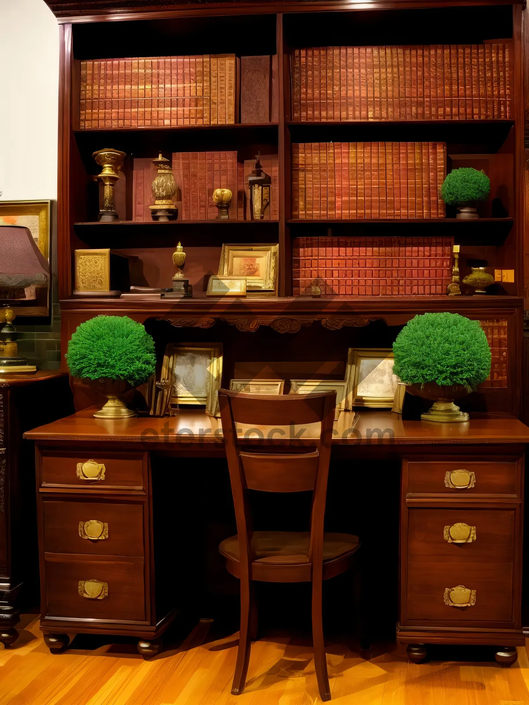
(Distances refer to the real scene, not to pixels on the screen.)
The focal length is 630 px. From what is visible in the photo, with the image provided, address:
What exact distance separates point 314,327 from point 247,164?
77cm

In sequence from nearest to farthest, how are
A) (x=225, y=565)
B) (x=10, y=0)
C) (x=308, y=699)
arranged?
(x=308, y=699)
(x=225, y=565)
(x=10, y=0)

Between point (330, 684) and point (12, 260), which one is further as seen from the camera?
point (12, 260)

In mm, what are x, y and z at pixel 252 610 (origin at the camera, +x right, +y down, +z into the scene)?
(-42, 893, 2188)

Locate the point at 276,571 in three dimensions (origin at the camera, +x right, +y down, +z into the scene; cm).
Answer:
(4, 67, 194)

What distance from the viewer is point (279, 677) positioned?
82.7 inches

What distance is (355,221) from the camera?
8.36 feet

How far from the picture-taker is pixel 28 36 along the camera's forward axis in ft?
9.43

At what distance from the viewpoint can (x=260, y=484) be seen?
1904mm

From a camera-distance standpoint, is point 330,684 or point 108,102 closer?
point 330,684

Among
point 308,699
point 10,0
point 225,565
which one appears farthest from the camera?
point 10,0

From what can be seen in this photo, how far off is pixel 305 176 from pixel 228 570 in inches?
61.5

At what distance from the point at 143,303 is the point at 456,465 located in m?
1.33

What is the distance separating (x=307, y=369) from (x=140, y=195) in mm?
1054

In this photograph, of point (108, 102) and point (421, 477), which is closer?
point (421, 477)

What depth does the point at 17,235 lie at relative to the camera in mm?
2502

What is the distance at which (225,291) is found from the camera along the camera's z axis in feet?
8.34

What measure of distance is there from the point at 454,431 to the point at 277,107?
1490 millimetres

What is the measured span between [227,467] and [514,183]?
166 cm

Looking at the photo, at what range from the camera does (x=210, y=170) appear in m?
2.67

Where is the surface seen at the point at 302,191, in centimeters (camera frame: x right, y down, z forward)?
(16, -66, 261)

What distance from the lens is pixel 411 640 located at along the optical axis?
2.11 metres

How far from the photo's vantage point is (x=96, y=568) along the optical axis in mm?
2170
